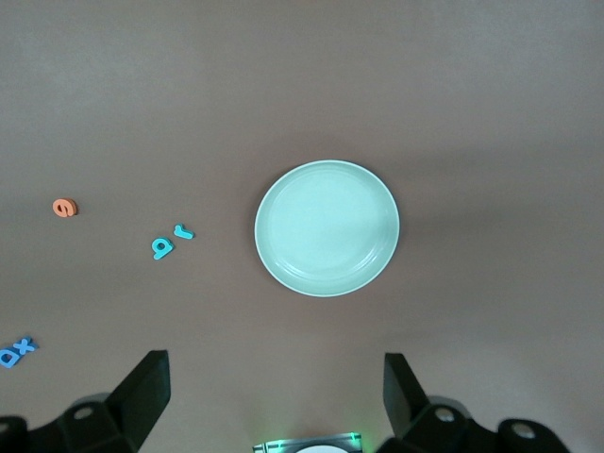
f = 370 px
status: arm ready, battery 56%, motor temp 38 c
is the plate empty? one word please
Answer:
yes
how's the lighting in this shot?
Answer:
soft and a bit dim
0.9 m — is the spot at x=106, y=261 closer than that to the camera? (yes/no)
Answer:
yes
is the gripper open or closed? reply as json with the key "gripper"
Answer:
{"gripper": "open"}
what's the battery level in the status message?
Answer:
56%
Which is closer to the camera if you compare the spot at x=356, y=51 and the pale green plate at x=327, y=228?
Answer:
spot at x=356, y=51
